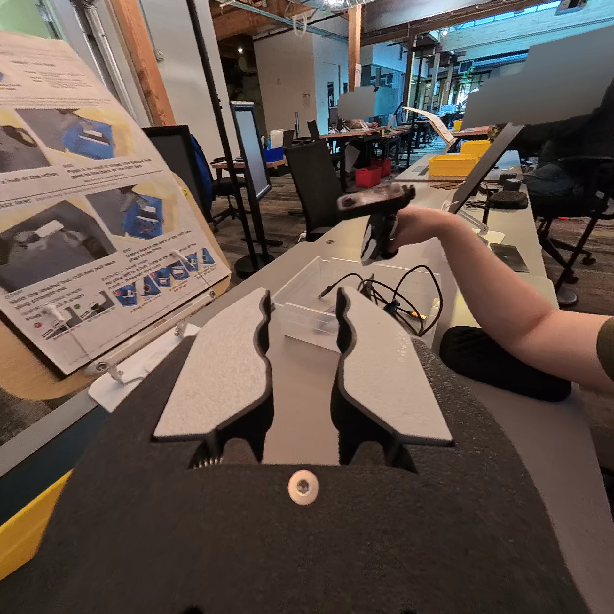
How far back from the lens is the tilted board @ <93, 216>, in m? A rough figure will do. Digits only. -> 0.35
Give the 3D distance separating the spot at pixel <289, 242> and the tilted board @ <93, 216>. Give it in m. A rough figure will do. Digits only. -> 2.58
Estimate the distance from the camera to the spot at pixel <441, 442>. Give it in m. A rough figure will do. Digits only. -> 0.06
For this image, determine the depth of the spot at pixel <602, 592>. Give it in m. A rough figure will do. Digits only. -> 0.24
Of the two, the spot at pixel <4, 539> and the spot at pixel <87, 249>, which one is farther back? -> spot at pixel <87, 249>
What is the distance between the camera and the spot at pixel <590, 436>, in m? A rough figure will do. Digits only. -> 0.35
